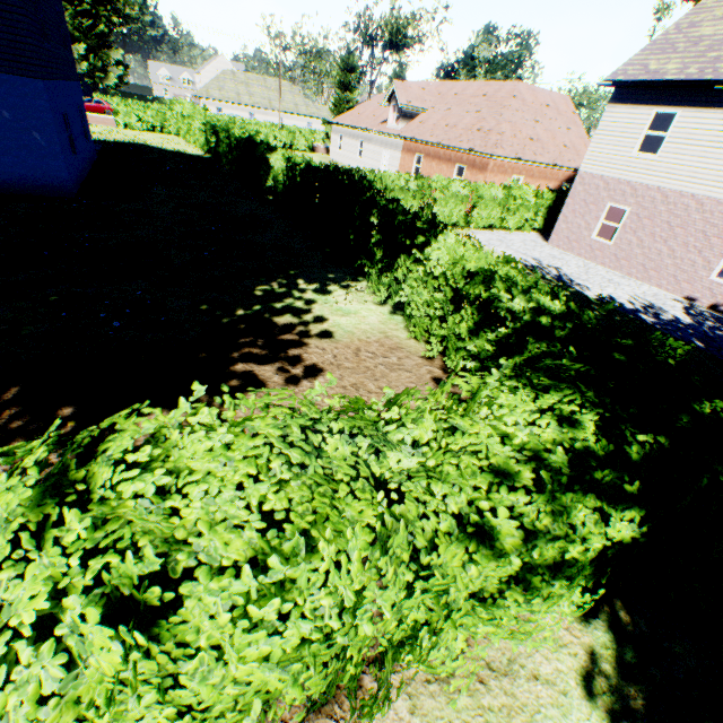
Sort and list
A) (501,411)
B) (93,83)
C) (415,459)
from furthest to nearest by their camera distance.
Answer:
(93,83) > (501,411) > (415,459)

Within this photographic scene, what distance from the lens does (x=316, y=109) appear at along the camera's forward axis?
64750mm

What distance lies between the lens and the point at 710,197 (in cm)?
1332

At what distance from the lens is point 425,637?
2.62 m

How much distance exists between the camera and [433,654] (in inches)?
106

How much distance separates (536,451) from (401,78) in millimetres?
51056

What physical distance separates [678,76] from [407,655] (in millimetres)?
20462

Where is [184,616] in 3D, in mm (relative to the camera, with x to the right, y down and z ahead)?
(-793, 1142, 1621)

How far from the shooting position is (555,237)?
739 inches

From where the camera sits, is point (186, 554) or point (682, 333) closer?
point (186, 554)

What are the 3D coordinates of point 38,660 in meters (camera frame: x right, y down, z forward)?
(-1.18, 1.09, 1.32)

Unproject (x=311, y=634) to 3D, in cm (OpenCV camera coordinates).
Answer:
(-22, 122, 161)

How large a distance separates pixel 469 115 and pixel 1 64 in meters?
24.8

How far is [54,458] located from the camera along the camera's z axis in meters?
4.36

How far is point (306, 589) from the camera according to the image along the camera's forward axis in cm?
172

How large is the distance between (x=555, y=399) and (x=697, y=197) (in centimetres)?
1656

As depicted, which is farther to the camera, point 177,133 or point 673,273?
point 177,133

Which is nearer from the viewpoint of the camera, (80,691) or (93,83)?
(80,691)

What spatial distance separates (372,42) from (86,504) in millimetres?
74269

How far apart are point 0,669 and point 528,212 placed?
77.8 ft

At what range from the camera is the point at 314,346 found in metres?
7.35

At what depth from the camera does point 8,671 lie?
1.43 meters

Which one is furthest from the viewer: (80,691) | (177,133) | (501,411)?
(177,133)
